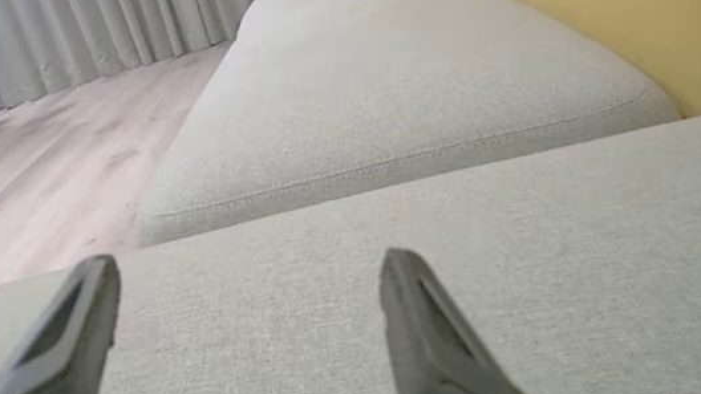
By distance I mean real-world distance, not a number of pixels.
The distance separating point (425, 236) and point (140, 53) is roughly 363.5cm.
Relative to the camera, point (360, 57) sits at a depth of 87.6cm.
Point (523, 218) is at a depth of 39.3cm.
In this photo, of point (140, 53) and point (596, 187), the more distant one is point (140, 53).
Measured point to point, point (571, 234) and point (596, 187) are 6.0cm apart.
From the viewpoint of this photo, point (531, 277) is 33.3cm away.
